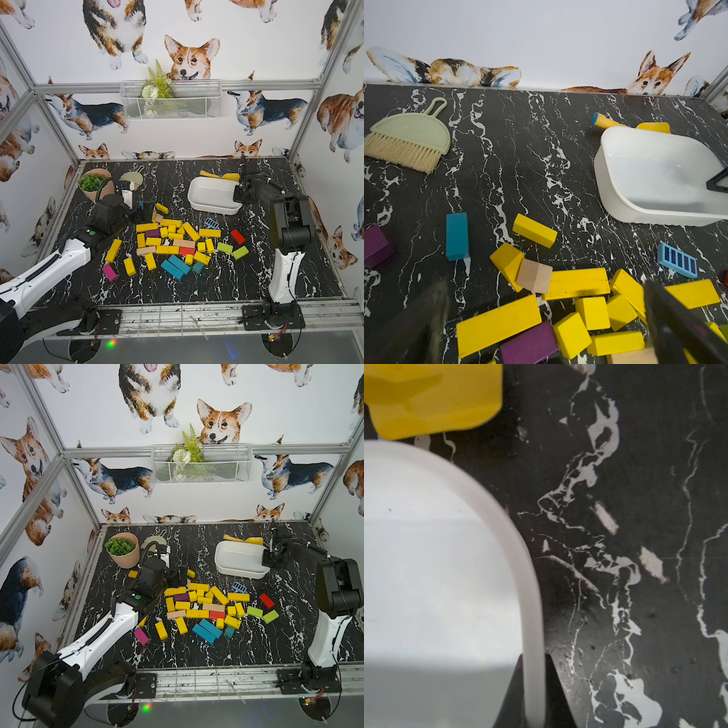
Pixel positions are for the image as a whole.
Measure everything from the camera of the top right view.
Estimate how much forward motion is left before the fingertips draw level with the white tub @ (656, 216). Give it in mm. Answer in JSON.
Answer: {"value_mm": 185}
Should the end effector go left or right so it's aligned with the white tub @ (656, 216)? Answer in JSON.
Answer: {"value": "right"}
